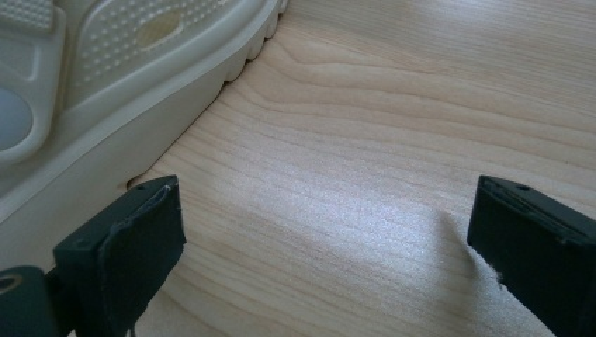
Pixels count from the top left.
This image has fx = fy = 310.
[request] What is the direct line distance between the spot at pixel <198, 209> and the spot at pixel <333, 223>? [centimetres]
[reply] 5 centimetres
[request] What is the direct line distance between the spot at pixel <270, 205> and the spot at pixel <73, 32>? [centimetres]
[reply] 8 centimetres
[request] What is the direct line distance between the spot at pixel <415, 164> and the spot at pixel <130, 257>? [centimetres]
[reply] 10 centimetres
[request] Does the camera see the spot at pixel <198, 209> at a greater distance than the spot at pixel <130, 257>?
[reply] yes
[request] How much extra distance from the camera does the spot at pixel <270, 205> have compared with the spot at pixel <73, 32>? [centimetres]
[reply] 3 centimetres
